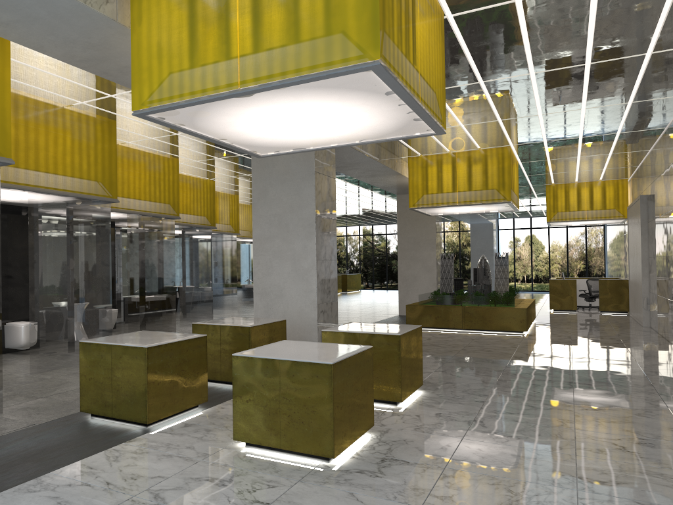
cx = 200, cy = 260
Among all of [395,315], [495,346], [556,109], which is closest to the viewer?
[556,109]

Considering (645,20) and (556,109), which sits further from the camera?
(556,109)

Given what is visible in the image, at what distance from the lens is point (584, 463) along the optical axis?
6211mm

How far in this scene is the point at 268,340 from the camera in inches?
422

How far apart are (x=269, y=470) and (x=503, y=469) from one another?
2532 millimetres

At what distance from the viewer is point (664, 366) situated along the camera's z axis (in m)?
12.0

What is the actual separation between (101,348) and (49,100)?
21.5 feet

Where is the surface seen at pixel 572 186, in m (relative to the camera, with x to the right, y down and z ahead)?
(17.03, -3.41, 25.66)

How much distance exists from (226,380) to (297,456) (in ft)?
12.9

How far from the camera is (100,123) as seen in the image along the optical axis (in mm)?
13540

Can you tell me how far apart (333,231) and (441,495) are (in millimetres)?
8810

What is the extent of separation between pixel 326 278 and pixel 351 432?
6853 millimetres

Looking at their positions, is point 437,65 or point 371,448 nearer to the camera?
point 371,448

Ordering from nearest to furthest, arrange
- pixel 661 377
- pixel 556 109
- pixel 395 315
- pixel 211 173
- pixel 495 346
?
pixel 661 377 → pixel 556 109 → pixel 495 346 → pixel 211 173 → pixel 395 315

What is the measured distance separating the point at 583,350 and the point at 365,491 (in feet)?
39.5

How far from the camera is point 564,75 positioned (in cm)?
1100

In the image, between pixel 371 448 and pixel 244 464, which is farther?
pixel 371 448

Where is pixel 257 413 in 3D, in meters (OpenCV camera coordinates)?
(0.67, 1.82, 6.69)

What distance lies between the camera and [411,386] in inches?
362

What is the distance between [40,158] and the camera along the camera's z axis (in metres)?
12.0

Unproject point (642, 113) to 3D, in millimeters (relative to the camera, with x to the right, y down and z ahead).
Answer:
(10913, -3637, 13824)

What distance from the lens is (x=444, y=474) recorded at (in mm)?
5944

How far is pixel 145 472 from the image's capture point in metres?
6.09
